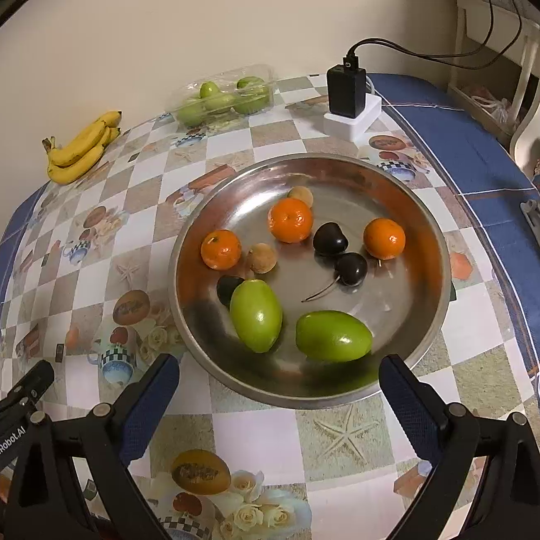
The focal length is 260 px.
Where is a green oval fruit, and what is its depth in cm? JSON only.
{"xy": [332, 336], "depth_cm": 16.2}
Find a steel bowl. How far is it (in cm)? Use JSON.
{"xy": [401, 300], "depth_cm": 19.1}
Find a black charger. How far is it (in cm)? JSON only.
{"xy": [346, 81], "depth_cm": 21.5}
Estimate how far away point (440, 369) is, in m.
0.164
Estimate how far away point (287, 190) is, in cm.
25.1
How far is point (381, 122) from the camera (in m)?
0.296
